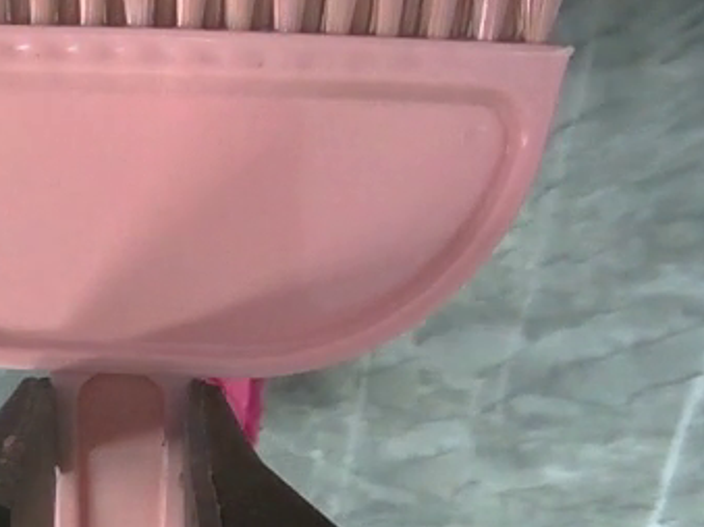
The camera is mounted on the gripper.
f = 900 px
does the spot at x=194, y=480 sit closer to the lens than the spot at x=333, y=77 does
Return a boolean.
True
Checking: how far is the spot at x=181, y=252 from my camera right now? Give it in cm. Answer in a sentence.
Its depth is about 13.0cm.
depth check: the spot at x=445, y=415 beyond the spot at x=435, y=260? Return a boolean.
True
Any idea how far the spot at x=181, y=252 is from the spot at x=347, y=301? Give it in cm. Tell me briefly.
Around 2.6cm.
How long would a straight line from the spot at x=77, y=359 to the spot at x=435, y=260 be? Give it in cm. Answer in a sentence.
My estimate is 5.7cm.
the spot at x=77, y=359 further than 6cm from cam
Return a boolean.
True
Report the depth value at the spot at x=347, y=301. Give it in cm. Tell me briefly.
Roughly 13.7cm.
